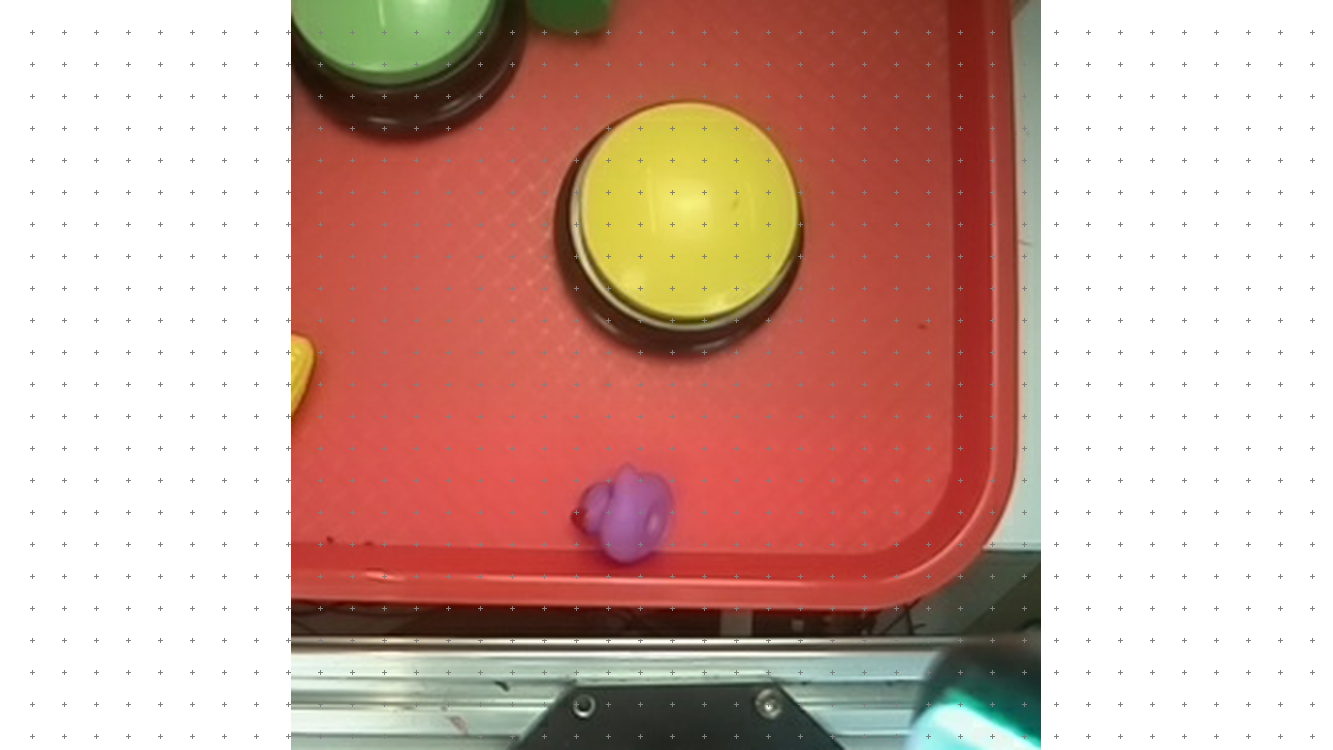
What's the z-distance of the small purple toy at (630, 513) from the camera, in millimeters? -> About 274 millimeters.
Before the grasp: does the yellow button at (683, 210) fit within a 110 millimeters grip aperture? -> yes
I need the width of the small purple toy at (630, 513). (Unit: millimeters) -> I'd put it at 31 millimeters.
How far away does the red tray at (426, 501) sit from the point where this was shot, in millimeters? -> It's about 291 millimeters away.
